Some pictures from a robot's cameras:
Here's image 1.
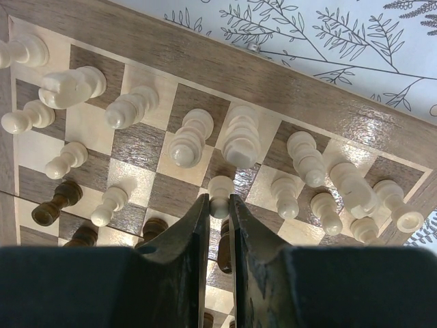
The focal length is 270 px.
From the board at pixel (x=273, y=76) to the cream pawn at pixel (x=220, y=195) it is 7.1 cm.
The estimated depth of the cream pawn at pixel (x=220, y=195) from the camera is 15.3 cm.
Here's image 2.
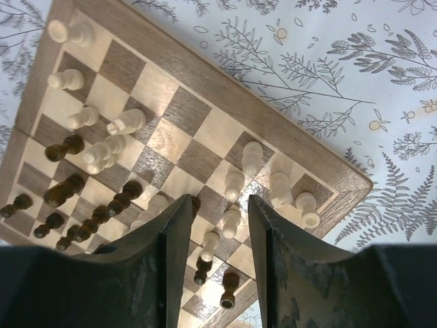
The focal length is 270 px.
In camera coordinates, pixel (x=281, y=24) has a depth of 20.5 cm.
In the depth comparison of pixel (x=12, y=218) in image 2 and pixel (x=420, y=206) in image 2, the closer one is pixel (x=420, y=206) in image 2.
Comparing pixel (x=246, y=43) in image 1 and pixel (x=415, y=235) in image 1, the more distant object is pixel (x=415, y=235) in image 1.
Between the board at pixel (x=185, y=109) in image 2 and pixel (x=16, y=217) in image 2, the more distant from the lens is pixel (x=16, y=217) in image 2.
